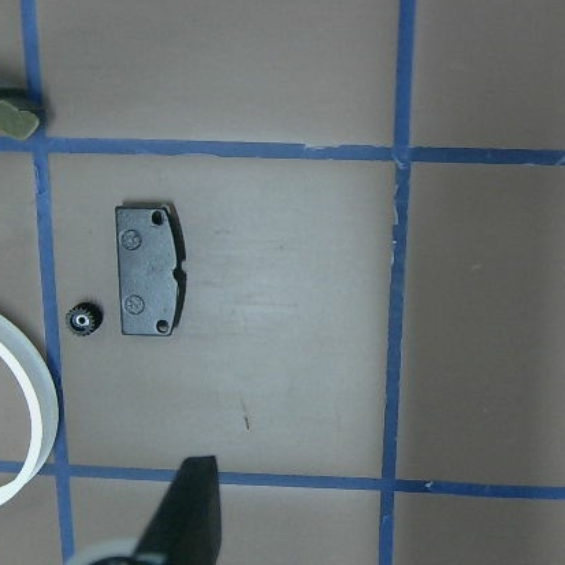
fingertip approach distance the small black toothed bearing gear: 27 cm
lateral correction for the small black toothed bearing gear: left
